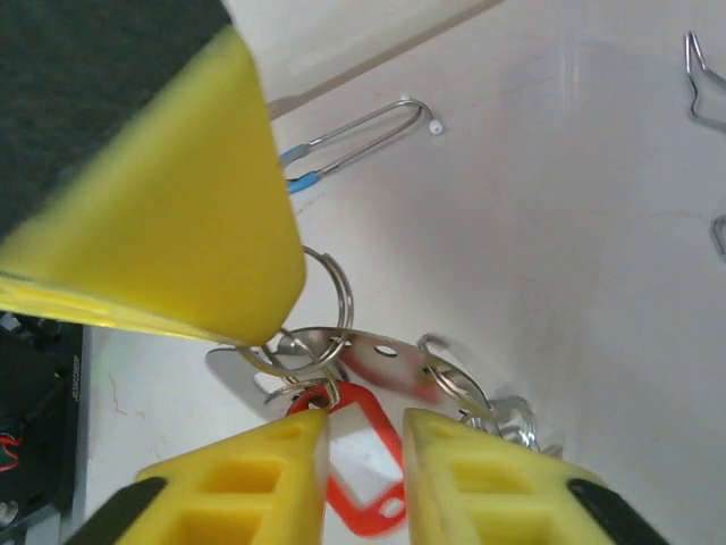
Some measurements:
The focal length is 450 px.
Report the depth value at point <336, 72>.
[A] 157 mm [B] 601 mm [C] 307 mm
[B] 601 mm

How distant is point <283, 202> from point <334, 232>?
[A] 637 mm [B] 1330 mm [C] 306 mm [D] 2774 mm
[C] 306 mm

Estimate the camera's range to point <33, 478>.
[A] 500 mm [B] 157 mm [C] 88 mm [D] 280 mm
[D] 280 mm

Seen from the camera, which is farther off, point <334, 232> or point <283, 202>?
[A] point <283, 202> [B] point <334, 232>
[B] point <334, 232>

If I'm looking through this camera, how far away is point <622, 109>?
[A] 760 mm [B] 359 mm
[B] 359 mm

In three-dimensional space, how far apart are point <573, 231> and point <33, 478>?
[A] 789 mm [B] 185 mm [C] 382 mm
[C] 382 mm

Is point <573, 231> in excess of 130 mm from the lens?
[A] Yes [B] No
[A] Yes

